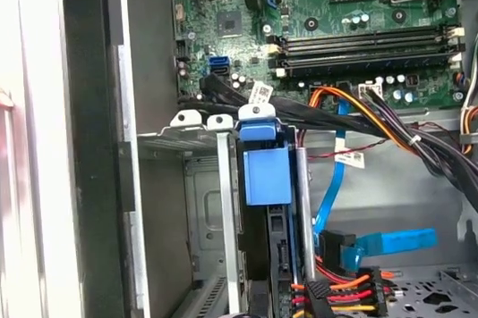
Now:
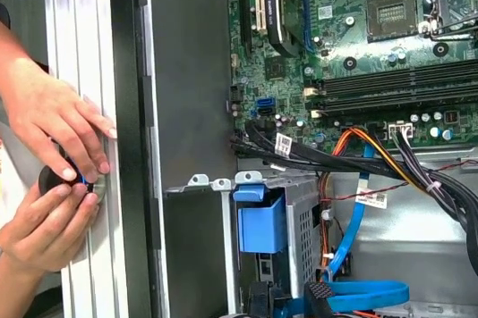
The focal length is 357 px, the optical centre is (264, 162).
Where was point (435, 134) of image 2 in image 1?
[398, 96]
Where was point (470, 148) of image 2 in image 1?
[425, 113]
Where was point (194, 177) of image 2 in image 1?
[180, 115]
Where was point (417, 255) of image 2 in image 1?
[378, 222]
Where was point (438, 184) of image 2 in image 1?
[418, 138]
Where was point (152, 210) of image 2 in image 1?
[122, 157]
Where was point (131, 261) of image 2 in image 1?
[90, 230]
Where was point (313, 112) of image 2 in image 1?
[279, 70]
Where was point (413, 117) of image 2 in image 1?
[378, 79]
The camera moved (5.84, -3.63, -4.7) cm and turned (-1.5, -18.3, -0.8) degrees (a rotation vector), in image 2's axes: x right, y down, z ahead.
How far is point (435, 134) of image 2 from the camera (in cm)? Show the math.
Match in image 1: (398, 96)
Lens distortion: small
Without the rotation = (398, 96) rotated by (1.5, 18.3, 0.8) degrees = (554, 75)
Parallax in x = 554 - 435 = 119 px
Pixels from centre = 554 - 264 = 290 px
Depth = (focal length * move right - pixels from centre * move ahead) / parallax = (357 * 5.84 - 290 * (-4.7)) / 119 = (2084.88 - (-1363)) / 119 = 3447.88 / 119 = 29.0 cm
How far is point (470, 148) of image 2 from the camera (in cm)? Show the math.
Match in image 1: (425, 113)
Lens distortion: small
Without the rotation = (425, 113) rotated by (1.5, 18.3, 0.8) degrees = (594, 94)
Parallax in x = 594 - 470 = 124 px
Pixels from centre = 594 - 264 = 330 px
Depth = (focal length * move right - pixels from centre * move ahead) / parallax = (357 * 5.84 - 330 * (-4.7)) / 124 = (2084.88 - (-1551)) / 124 = 3635.88 / 124 = 29.3 cm
